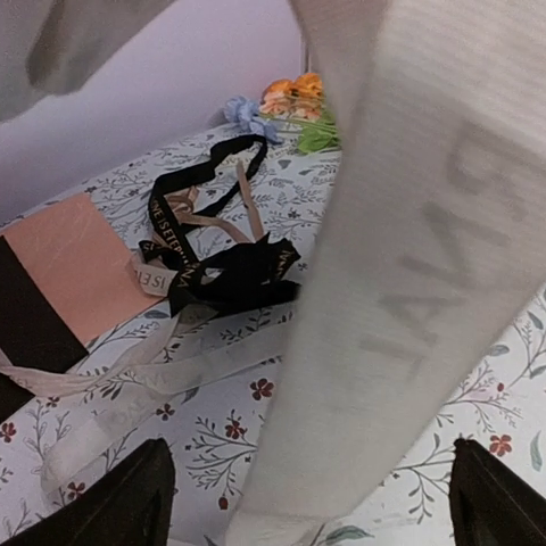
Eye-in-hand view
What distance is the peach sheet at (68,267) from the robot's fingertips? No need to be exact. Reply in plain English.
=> The peach sheet at (68,267) is located 14in from the end effector's fingertips.
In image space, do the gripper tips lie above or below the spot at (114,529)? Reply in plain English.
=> In the camera image, the gripper tips are above the spot at (114,529).
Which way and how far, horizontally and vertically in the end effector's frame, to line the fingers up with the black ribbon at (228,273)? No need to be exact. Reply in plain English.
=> Aligning the claw with the black ribbon at (228,273) in the gripper's frame takes 3in left and 2in down.
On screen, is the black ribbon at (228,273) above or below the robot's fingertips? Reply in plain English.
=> In the image, the black ribbon at (228,273) is above the robot's fingertips.
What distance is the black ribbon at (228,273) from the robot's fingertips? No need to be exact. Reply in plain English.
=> The black ribbon at (228,273) is located 10in from the end effector's fingertips.
